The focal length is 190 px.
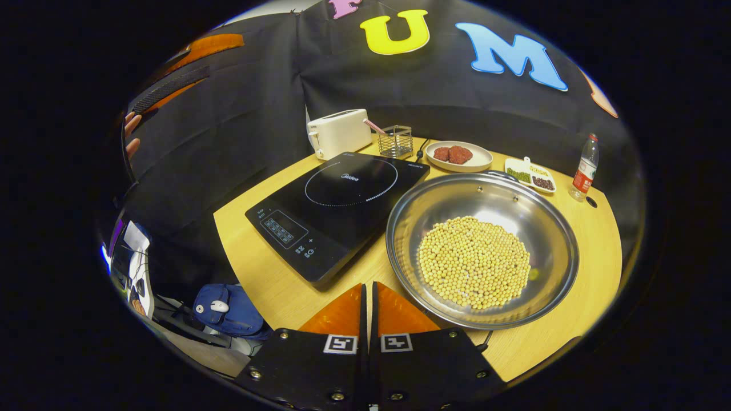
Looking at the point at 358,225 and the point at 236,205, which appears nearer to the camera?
the point at 358,225

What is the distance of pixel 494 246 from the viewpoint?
0.728 feet

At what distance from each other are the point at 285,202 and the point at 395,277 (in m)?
0.243

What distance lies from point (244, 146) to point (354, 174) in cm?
92.7

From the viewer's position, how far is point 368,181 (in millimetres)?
350

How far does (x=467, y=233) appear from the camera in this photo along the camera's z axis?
254 millimetres

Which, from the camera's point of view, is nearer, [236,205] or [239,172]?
[236,205]

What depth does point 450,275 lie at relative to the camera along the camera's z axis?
8.09 inches

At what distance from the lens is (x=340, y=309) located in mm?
100

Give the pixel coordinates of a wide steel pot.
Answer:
(549,229)

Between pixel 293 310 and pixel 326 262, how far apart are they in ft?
0.325

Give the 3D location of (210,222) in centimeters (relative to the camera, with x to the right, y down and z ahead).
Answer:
(-87.9, 8.2, 75.4)

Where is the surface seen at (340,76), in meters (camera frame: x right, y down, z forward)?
(-0.119, -0.688, 0.622)

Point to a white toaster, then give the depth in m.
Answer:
(338,132), 0.531 m

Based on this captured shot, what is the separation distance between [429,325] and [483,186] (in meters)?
0.276

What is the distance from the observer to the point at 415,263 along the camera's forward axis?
9.02 inches

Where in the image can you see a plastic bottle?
(585, 165)

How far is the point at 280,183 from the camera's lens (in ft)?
1.660

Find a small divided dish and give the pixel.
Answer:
[530,174]

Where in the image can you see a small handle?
(503,174)

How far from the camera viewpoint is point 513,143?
0.439 meters

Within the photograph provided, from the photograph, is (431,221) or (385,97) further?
(385,97)

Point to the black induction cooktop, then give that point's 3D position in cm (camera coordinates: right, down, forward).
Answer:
(337,200), at (-5.1, -1.9, 31.1)
